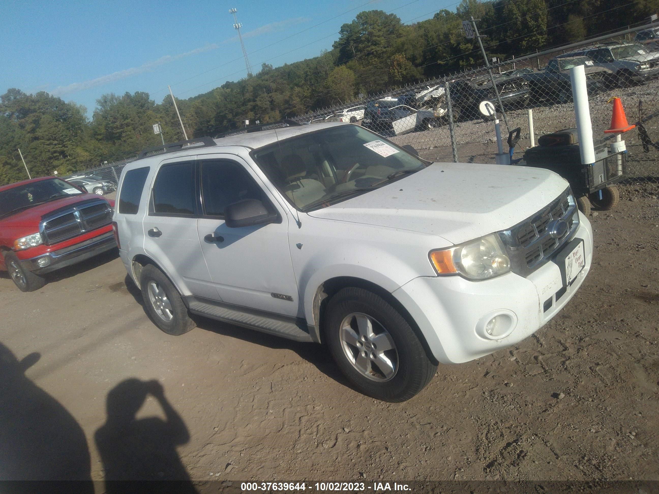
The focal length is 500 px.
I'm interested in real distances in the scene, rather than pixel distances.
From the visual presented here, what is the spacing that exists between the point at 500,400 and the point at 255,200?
87.5 inches

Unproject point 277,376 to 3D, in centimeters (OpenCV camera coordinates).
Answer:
(-45, 111, 427)

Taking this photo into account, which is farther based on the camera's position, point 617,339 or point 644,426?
point 617,339

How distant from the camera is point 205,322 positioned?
5.79m

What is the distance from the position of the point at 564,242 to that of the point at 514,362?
0.96m

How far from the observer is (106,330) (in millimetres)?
6156

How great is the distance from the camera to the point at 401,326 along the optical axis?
309cm

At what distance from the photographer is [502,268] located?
3.01 metres

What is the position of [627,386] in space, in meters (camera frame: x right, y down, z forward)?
(1.89, 0.89, 3.15)

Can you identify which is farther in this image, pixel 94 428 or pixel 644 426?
pixel 94 428

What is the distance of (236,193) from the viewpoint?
4.14m

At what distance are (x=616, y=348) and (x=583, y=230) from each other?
88cm

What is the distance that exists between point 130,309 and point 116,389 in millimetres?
2257

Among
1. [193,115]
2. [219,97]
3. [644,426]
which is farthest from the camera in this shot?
[193,115]

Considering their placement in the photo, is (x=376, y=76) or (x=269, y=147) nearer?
(x=269, y=147)

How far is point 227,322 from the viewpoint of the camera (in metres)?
4.64

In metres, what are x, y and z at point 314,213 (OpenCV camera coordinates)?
(-0.11, -0.24, 3.56)

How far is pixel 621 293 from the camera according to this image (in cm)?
427

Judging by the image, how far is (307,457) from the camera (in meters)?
3.20

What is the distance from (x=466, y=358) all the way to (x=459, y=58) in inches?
2030

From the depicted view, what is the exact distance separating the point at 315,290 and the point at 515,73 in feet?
54.1

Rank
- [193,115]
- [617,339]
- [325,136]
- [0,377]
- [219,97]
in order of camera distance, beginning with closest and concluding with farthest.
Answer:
[617,339], [325,136], [0,377], [219,97], [193,115]

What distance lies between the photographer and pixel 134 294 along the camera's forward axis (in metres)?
7.36
